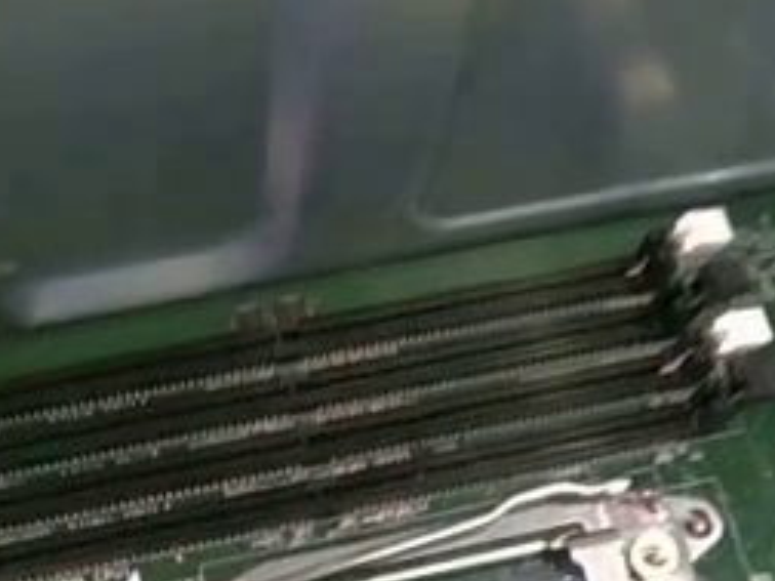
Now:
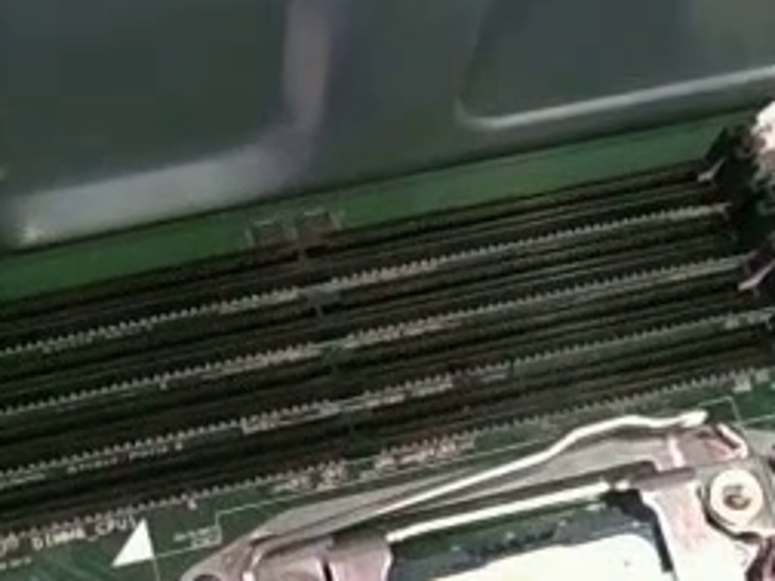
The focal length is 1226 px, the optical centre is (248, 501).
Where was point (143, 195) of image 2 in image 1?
[138, 283]
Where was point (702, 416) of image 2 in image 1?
[627, 484]
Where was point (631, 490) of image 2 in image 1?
[564, 548]
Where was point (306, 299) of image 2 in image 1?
[281, 377]
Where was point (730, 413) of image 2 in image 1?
[652, 481]
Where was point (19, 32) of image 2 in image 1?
[37, 157]
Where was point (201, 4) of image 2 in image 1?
[192, 134]
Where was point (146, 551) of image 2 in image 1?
out of view
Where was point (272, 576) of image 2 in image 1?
out of view
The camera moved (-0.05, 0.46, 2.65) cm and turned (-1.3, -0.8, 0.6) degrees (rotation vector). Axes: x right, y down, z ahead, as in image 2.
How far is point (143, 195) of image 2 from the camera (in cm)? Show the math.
Same point in image 1: (138, 283)
Lens distortion: small
Without the rotation = (138, 283) rotated by (1.3, 0.8, -0.6) degrees = (152, 256)
Parallax in y = 256 - 195 = 61 px
Pixels from centre = 256 - 501 = -245 px
Depth = (focal length * move down - pixels from centre * move ahead) / parallax = (1226 * 0.46 - (-245) * 2.65) / 61 = (563.96 - (-649.25)) / 61 = 1213.21 / 61 = 19.9 cm
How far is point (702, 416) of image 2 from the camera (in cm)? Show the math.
Same point in image 1: (627, 484)
Lens distortion: small
Without the rotation = (627, 484) rotated by (1.3, 0.8, -0.6) degrees = (646, 452)
Parallax in x = 646 - 702 = -56 px
Pixels from centre = 646 - 248 = 398 px
Depth = (focal length * move right - pixels from centre * move ahead) / parallax = (1226 * (-0.05) - 398 * 2.65) / (-56) = (-61.3 - 1054.7) / (-56) = -1116 / (-56) = 19.9 cm
